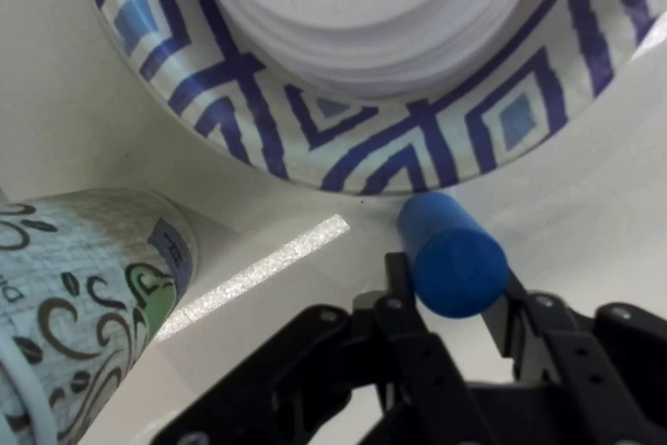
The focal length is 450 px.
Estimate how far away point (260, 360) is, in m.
0.102
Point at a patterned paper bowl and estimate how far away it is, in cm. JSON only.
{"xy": [386, 147], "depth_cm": 13.2}
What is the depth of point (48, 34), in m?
0.188
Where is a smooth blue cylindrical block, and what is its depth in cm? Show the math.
Pixel: (455, 254)
Endpoints: (411, 265), (495, 241)
Size in pixels = √((495 − 411)² + (265 − 241)²) = 87 px
True size ≈ 2.7 cm
Depth = focal length × true size ÷ size in pixels = 450 × 2.7 ÷ 87 = 14.0 cm
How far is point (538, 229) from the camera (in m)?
0.208
